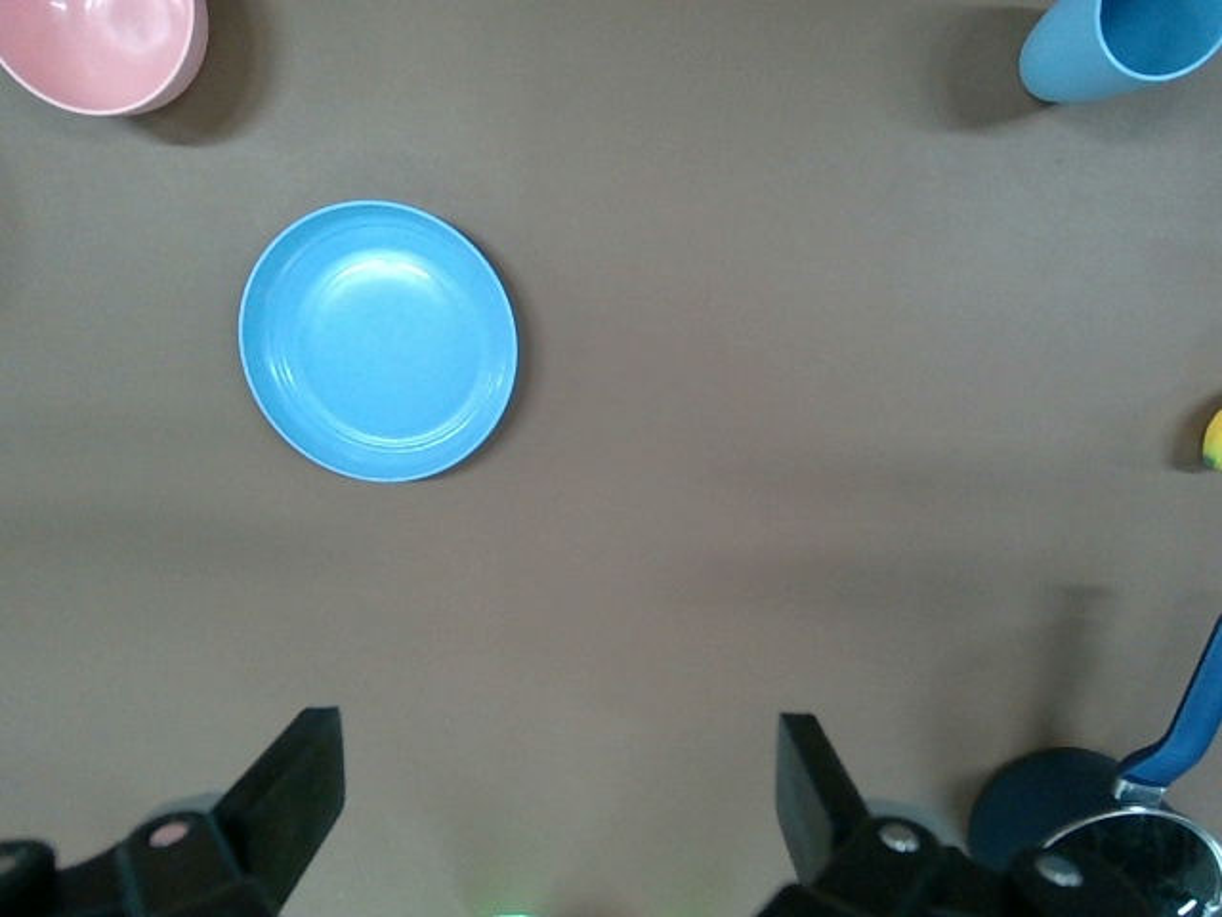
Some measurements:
Q: Which way along the image's horizontal axis does the pink bowl @ (86, 56) need to go to meet the blue plate @ (375, 323)? Reply with left or right.
A: right
Q: Considering only width, is the blue plate @ (375, 323) too wide to pass between fingers opened to 3 inches?
A: yes
Q: To bring the blue plate @ (375, 323) over to the pink bowl @ (86, 56), does the robot need to move it down or up in the image?
A: up
